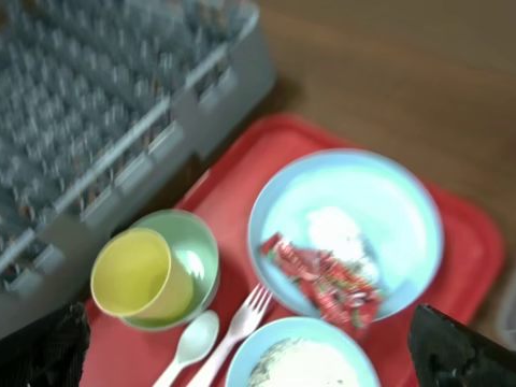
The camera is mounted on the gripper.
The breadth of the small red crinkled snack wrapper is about 4.4 centimetres.
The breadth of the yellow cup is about 8.4 centimetres.
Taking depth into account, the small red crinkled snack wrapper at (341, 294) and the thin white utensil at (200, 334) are 14.1 centimetres apart.
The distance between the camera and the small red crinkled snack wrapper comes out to 29.9 centimetres.
